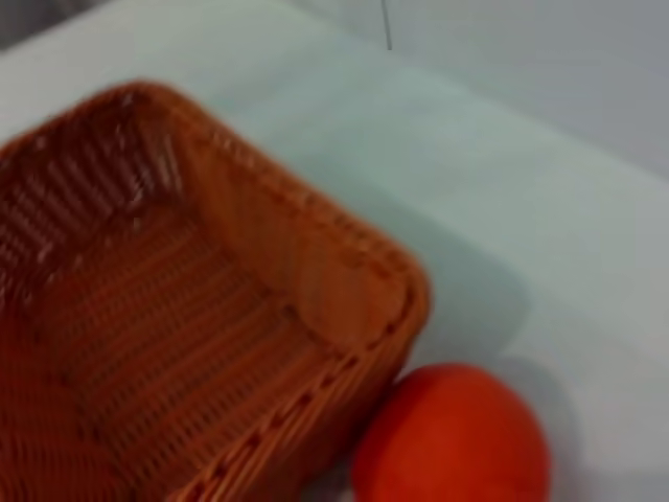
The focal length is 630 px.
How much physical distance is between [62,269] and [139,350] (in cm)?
11.3

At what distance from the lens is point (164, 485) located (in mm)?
390

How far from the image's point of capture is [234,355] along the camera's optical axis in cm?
44.0

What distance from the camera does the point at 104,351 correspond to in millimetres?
459

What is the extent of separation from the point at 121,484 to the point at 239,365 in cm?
10.2

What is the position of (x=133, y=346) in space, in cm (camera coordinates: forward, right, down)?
(45.8, -15.0, 6.8)

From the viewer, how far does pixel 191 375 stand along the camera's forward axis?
43.5 cm

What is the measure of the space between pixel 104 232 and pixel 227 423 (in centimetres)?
20.9

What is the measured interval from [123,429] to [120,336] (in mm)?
75

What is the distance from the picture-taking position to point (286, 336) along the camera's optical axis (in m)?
0.443

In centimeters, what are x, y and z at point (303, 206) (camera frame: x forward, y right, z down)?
(38.1, -2.3, -2.8)

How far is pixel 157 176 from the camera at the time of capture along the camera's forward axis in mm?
519

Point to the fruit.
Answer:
(450, 433)

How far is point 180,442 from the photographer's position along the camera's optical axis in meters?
0.406

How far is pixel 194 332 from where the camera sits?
1.503ft
